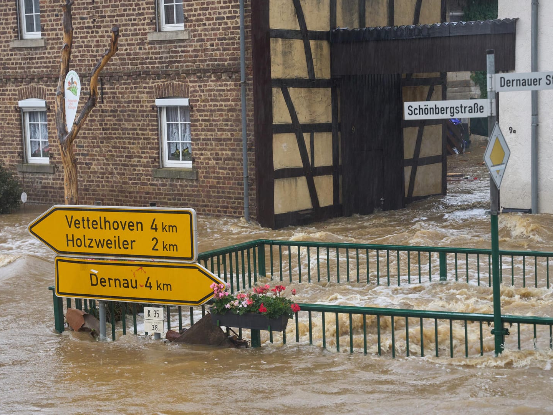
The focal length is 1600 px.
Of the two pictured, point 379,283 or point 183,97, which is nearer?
point 379,283

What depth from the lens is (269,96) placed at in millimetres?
31033

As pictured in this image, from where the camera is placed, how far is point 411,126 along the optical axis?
127 ft

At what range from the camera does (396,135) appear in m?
37.7

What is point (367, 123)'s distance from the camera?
35986mm

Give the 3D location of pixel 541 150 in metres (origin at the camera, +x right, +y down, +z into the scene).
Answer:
(5.05, -1.09, 30.51)

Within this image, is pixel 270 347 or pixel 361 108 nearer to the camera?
pixel 270 347

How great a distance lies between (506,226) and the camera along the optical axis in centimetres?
2942

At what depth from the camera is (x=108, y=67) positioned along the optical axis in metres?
35.2

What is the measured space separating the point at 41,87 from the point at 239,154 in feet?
24.2

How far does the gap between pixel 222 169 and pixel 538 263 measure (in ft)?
35.1

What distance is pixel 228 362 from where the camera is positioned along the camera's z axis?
48.0 feet

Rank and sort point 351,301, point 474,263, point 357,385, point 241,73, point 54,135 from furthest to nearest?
point 54,135 > point 241,73 > point 474,263 > point 351,301 > point 357,385

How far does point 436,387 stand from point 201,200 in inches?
828

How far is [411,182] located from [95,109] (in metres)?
8.14

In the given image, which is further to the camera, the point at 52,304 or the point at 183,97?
the point at 183,97

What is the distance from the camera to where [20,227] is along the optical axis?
33.7m

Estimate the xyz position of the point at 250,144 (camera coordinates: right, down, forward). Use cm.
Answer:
(-51, -124, 3165)

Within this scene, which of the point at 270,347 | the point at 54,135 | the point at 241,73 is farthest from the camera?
the point at 54,135

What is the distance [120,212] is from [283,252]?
1177cm

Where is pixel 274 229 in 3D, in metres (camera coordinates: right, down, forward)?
(-0.04, 0.43, 31.69)

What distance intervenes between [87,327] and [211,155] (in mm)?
15828

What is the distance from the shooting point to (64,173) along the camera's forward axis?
115 feet
